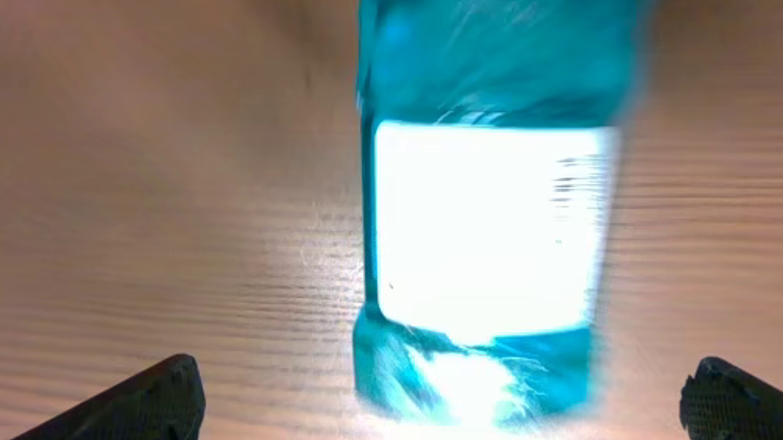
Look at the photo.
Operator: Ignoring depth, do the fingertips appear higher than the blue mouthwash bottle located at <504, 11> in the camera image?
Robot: No.
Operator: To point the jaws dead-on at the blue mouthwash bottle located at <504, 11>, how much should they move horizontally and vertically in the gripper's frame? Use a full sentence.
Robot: The sideways and vertical offset from the gripper's axis to the blue mouthwash bottle located at <504, 11> is 16 mm right and 61 mm up.
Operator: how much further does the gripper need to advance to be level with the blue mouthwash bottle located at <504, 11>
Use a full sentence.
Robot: The along-axis distance from the fingertips to the blue mouthwash bottle located at <504, 11> works out to 60 mm.
